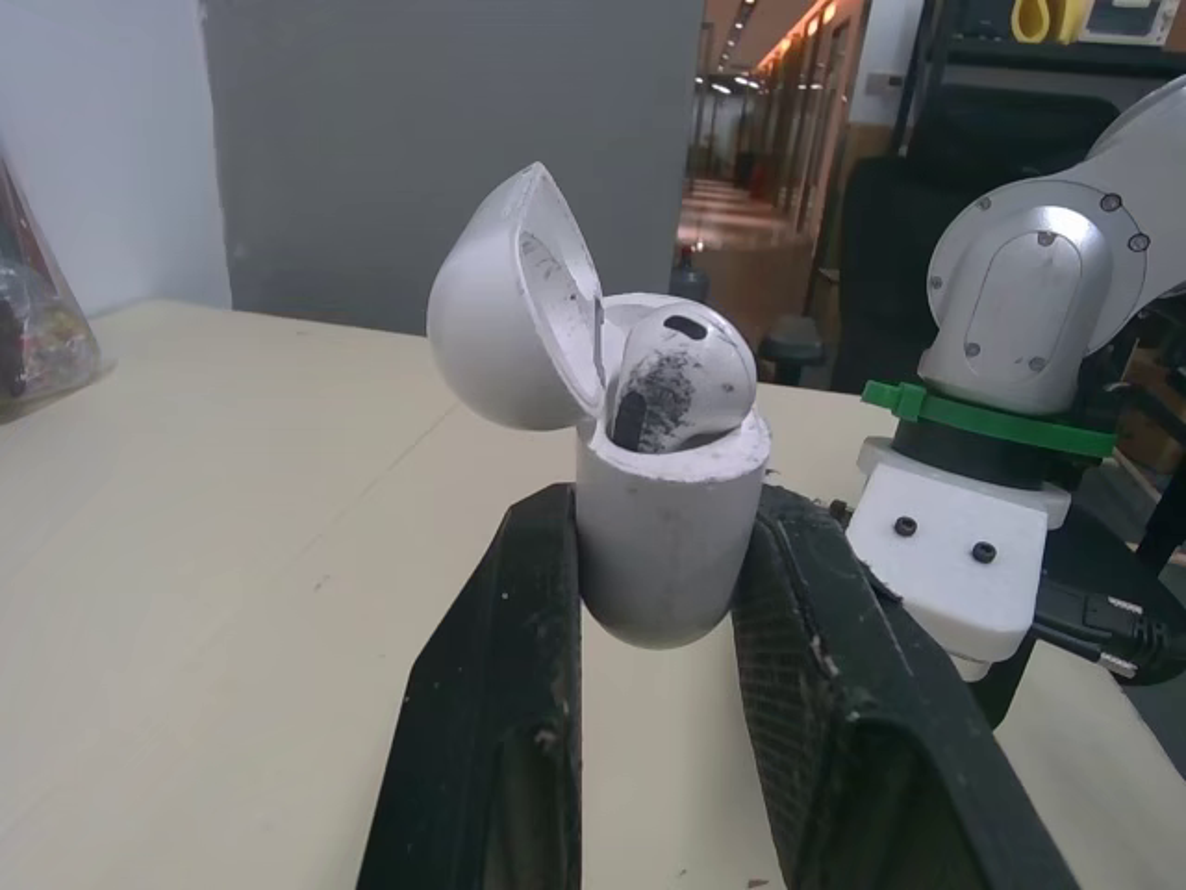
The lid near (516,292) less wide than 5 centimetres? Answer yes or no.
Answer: Yes.
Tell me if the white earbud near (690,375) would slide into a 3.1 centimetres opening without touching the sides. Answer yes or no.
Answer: Yes.
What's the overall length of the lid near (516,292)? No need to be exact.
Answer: 3 centimetres.
